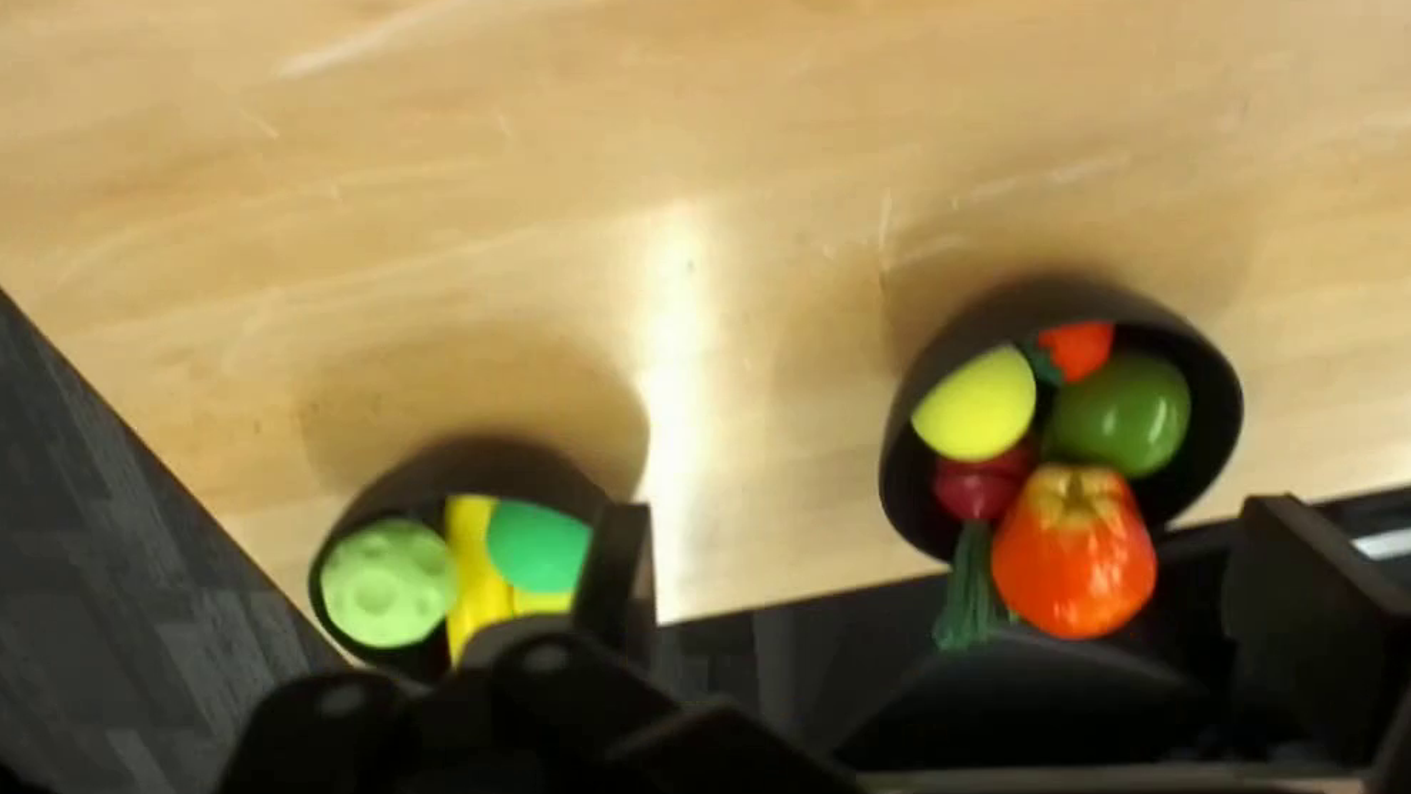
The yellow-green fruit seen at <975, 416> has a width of 0.058 meters.
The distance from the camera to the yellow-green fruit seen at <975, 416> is 0.478 meters.
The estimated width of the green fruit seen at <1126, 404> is 0.060 meters.
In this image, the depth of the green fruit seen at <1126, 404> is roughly 0.490 meters.
